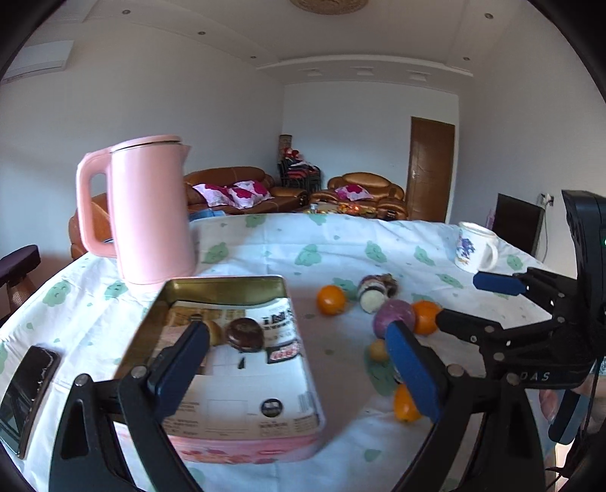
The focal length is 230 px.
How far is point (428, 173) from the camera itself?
11.853 ft

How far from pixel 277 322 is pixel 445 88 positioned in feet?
16.024

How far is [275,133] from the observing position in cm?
417.5

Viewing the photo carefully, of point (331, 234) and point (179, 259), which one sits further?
point (331, 234)

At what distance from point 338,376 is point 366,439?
7.1cm

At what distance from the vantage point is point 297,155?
4.220 m

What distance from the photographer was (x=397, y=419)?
14.3 centimetres

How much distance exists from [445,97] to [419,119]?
0.807 meters

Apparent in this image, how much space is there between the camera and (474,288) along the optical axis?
0.340 m

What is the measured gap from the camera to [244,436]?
131mm

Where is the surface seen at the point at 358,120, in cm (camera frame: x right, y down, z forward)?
(118.7, -264.7, 373.7)

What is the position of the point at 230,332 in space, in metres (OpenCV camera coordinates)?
(-0.064, 0.071, 0.209)

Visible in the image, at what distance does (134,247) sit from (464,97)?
15.772 feet

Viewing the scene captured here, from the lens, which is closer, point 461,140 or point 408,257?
point 408,257

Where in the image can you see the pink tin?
(242, 441)

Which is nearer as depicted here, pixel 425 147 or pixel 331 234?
pixel 331 234

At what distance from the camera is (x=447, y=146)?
3.267 m

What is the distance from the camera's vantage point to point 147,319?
18.5 centimetres
